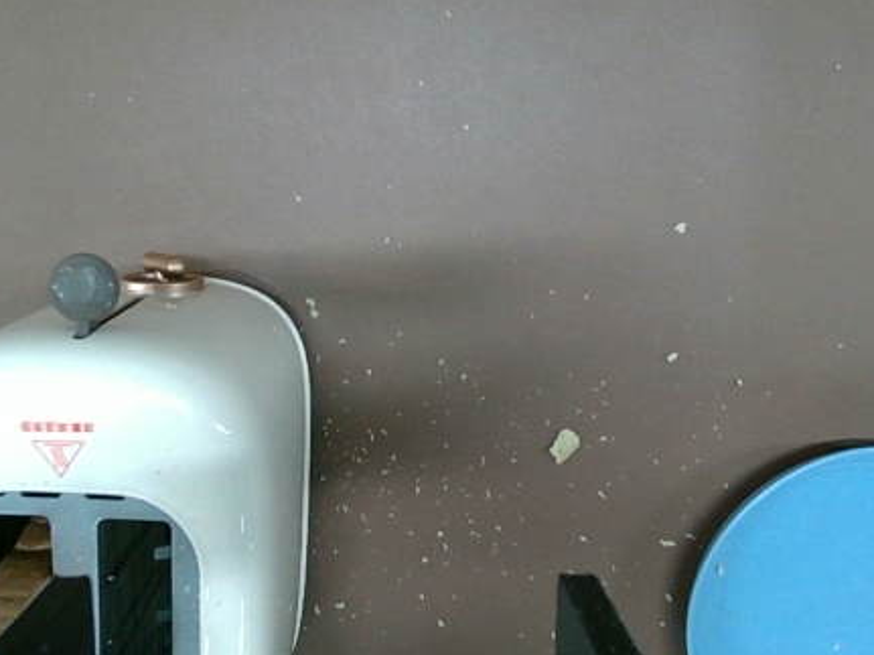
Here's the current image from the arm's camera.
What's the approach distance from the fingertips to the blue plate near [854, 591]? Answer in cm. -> Around 26.6 centimeters.
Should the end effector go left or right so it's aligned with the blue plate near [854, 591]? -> Right.
